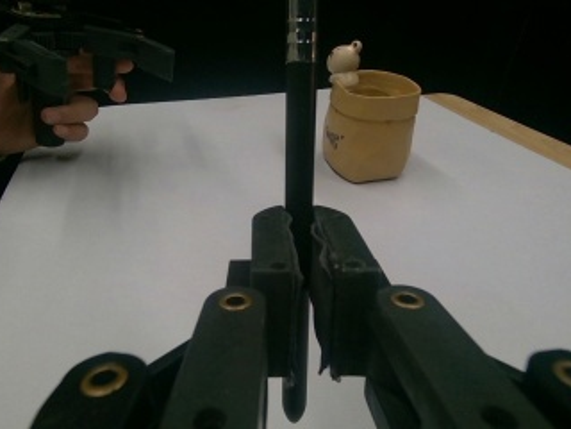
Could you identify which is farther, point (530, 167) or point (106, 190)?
point (530, 167)

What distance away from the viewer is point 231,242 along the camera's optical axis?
0.268 meters

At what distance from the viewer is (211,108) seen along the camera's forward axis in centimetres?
49.1

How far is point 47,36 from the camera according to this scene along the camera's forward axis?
0.917 feet

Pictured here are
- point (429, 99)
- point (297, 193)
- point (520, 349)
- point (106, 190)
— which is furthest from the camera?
point (429, 99)

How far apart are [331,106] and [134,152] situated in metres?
0.195

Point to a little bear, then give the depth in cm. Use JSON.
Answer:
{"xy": [343, 59], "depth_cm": 32.4}

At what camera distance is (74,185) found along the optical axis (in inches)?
12.63

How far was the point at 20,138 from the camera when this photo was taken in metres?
0.331

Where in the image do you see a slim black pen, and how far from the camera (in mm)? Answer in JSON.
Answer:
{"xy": [300, 134], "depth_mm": 85}

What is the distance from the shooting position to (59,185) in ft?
1.049

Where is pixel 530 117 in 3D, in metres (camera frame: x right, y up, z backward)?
(0.839, 0.334, -1.365)

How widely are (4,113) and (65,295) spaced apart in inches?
7.47

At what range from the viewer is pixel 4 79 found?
280mm

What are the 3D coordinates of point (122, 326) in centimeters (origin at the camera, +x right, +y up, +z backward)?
(-8.8, -6.0, -20.4)

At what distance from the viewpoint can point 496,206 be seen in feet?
1.051

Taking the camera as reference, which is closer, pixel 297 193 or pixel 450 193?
pixel 297 193

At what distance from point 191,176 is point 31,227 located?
0.131 metres

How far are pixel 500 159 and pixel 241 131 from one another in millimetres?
266
